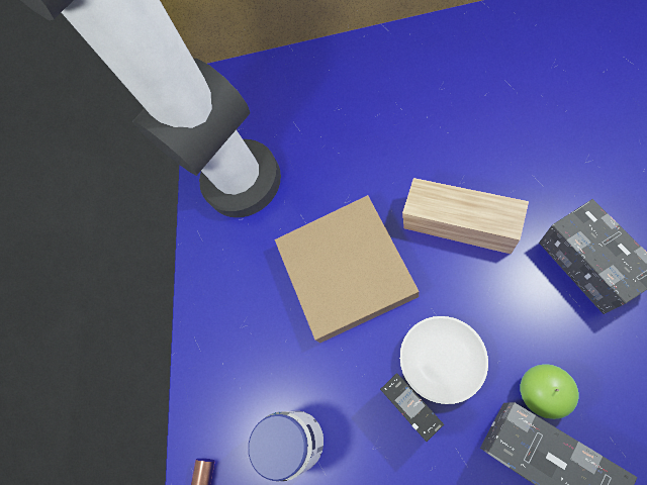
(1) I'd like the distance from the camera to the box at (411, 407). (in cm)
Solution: 53
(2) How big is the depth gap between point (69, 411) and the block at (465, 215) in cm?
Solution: 74
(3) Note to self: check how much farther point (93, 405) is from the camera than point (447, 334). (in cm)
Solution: 73
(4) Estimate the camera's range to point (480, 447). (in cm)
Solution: 56
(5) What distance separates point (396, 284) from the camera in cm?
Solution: 62
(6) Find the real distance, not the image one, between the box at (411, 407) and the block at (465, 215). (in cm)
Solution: 27
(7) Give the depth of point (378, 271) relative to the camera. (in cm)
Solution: 63
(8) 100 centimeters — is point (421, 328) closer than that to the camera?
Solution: Yes
